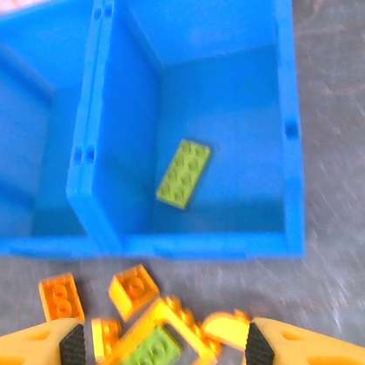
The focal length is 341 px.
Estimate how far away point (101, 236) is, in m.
0.28
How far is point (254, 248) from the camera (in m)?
0.25
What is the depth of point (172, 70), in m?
0.38
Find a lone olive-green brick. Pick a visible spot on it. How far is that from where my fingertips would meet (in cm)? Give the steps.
Where the fingertips would meet: pixel (165, 333), depth ≈ 9.3 cm
Lone olive-green brick: pixel (184, 174), depth ≈ 33.0 cm
Forward = object depth - fingertip depth = 33.0 - 9.3 = 23.7 cm
Right of the fingertips ≈ 1.9 cm
Down from the fingertips ≈ -6.6 cm
Total distance = √(forward² + right² + down²) = √(23.7² + 1.9² + (-6.6)²) = 24.7 cm
